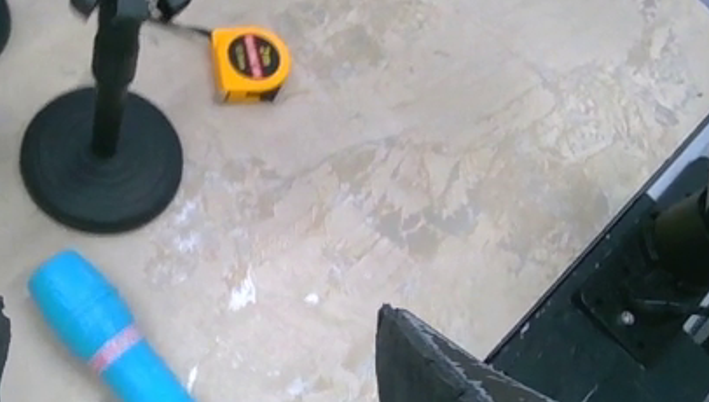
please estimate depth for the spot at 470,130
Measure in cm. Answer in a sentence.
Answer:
The estimated depth of the spot at 470,130 from the camera is 62 cm.
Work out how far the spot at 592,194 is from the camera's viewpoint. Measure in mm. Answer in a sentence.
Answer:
The spot at 592,194 sits 632 mm from the camera.
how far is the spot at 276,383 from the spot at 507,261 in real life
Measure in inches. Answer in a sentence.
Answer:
The distance from the spot at 507,261 to the spot at 276,383 is 8 in.
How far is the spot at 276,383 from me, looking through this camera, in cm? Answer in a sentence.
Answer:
The spot at 276,383 appears at a camera distance of 48 cm.
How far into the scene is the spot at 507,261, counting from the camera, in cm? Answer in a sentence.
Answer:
Along the camera's viewing axis, the spot at 507,261 is 58 cm out.
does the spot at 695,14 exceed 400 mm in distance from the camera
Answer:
yes
